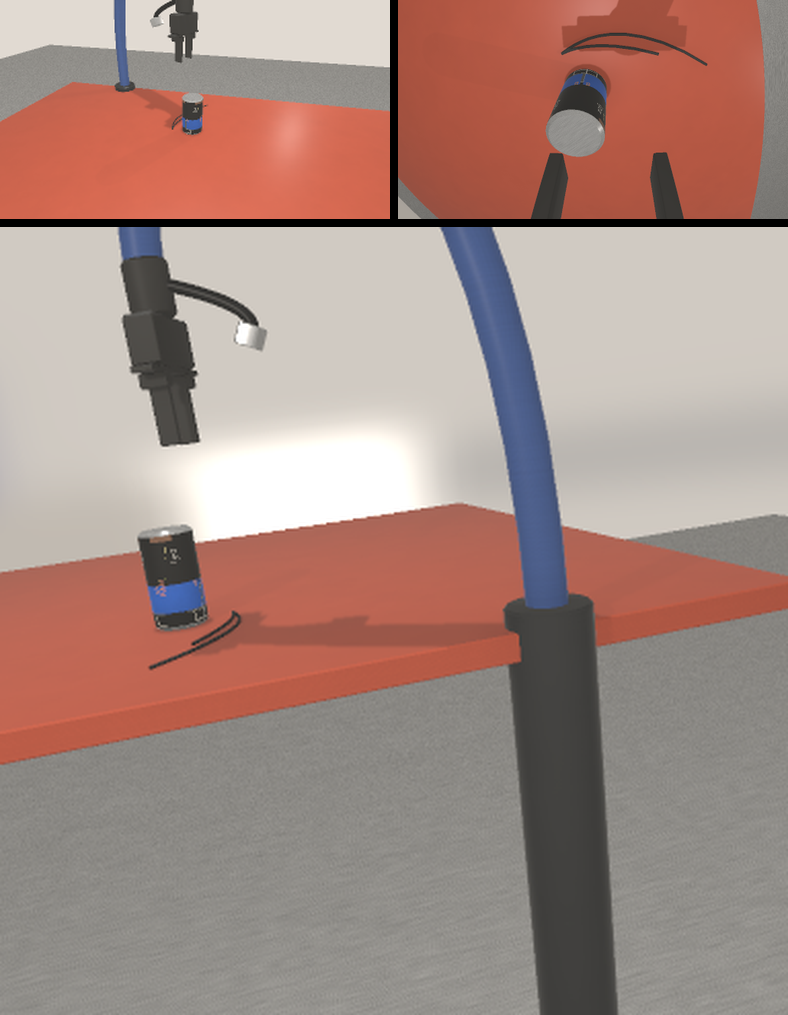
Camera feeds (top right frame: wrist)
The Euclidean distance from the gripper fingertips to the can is 4 inches.
